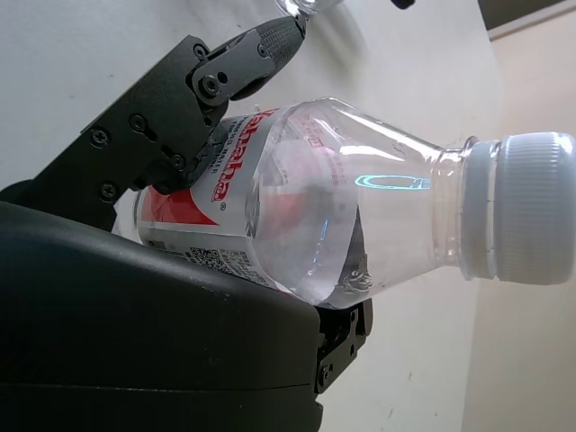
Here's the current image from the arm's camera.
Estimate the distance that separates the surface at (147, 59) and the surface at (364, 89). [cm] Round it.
23 centimeters

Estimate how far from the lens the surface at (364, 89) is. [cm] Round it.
36 centimeters

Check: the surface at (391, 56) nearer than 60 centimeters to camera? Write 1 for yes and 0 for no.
1

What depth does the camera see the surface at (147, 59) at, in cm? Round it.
20 centimeters

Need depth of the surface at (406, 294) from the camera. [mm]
404 millimeters

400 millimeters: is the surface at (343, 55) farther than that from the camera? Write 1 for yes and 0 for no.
0

